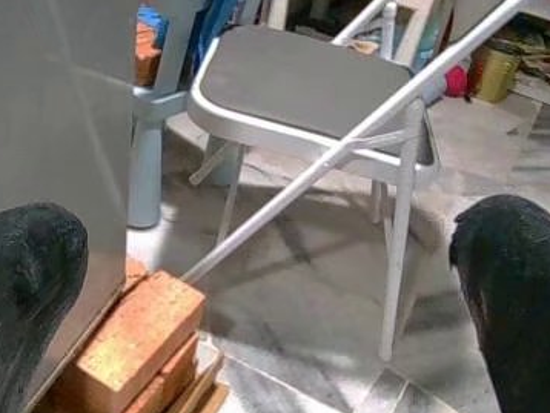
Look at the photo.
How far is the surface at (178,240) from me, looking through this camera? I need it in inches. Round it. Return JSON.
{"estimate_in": 49}
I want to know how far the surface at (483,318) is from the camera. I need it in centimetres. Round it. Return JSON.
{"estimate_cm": 10}
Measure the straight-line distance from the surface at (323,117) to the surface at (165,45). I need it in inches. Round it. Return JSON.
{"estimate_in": 13}
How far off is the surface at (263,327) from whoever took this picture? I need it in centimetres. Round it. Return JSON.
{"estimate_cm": 112}
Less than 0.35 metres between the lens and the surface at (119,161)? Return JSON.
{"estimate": false}
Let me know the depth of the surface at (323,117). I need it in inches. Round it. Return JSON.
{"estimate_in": 36}
